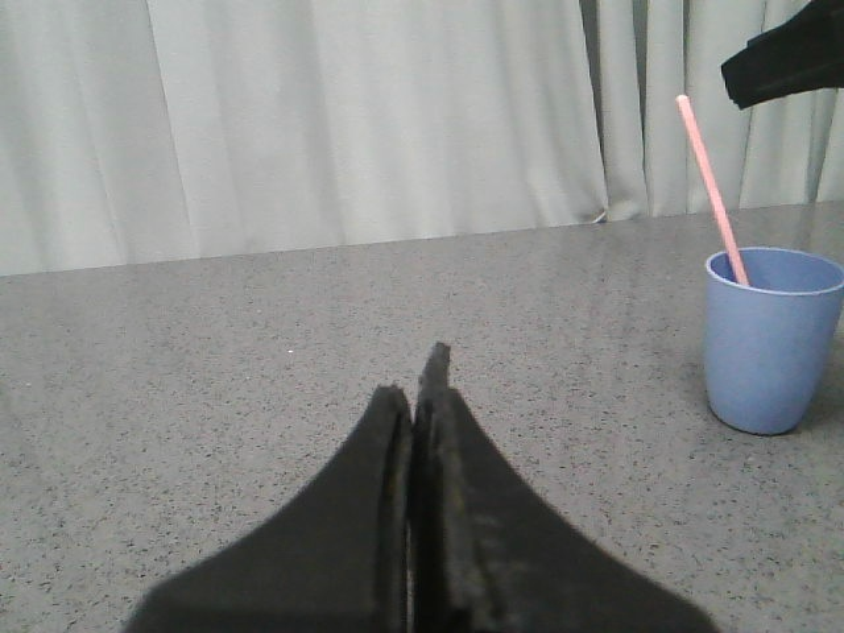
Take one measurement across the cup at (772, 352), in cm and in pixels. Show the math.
True size ≈ 12.0 cm
Edges: (771, 434), (775, 248)
Size in the image = sqrt((775 - 771)^2 + (434 - 248)^2) = 186 px
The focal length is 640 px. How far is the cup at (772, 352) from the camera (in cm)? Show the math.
Depth = focal length * true size / size in the image = 640 * 12.0 / 186 = 41.3 cm
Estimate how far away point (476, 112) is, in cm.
77.6
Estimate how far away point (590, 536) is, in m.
0.350
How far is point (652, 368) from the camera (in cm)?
50.3
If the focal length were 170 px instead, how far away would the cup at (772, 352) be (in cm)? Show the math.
Depth = focal length * true size / size in the image = 170 * 12.0 / 186 = 11.0 cm
